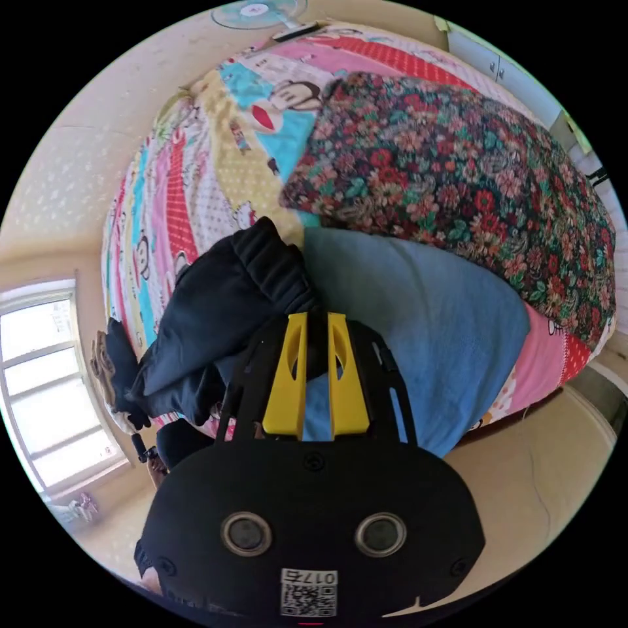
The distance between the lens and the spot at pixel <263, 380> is 8 centimeters.
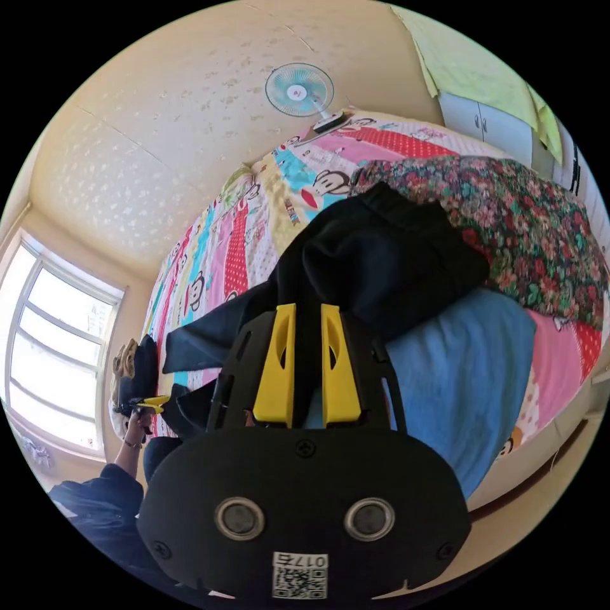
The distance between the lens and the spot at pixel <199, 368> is 42 centimeters.
